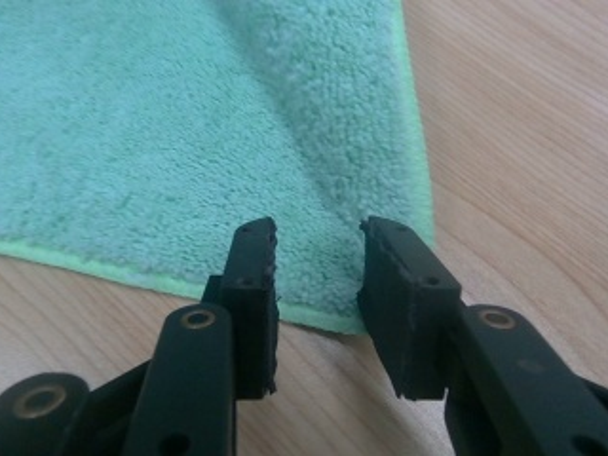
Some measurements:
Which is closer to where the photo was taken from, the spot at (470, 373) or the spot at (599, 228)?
spot at (470, 373)
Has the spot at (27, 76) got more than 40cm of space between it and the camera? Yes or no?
no
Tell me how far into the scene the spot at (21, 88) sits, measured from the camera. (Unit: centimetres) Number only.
15.5
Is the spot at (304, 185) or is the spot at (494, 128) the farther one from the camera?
spot at (494, 128)
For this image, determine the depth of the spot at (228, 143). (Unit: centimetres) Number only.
13.2
